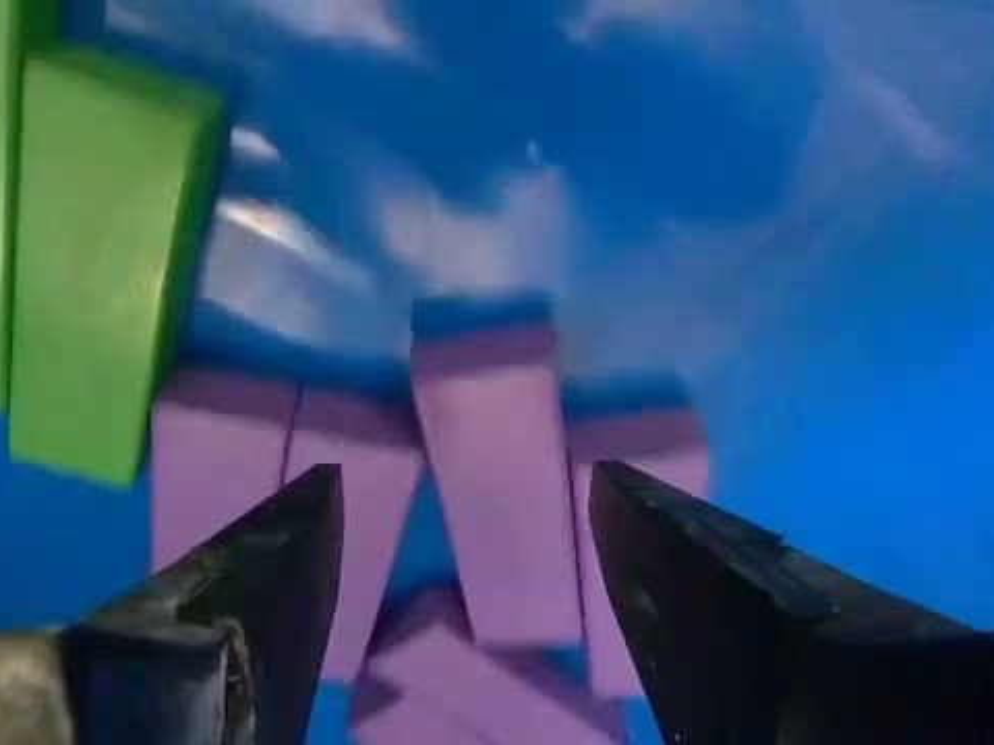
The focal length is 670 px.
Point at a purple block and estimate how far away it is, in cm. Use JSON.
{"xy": [485, 375], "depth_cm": 12.3}
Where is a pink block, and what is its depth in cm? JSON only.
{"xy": [655, 441], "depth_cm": 13.2}
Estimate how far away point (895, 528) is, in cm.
14.8
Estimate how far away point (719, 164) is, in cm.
10.9
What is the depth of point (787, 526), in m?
0.15
